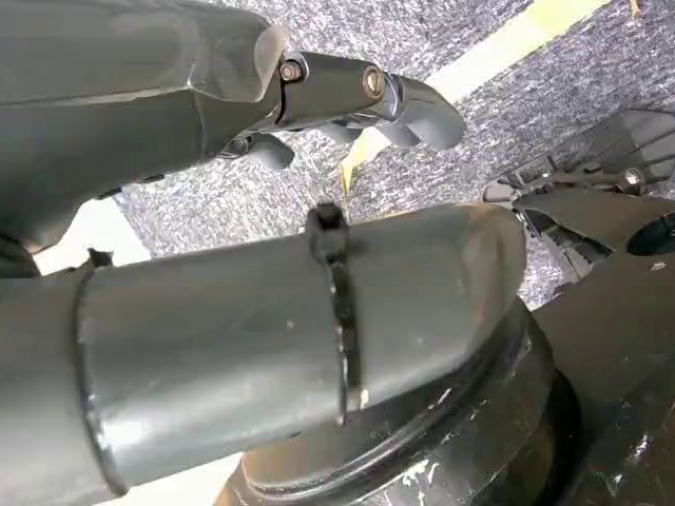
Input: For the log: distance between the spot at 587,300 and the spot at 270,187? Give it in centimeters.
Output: 71.7 centimeters
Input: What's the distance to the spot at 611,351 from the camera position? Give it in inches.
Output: 6.2 inches
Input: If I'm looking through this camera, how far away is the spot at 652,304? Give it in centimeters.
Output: 17.1 centimeters
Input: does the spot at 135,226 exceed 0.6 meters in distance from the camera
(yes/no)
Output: Yes
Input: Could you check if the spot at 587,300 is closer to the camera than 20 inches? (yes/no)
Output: Yes
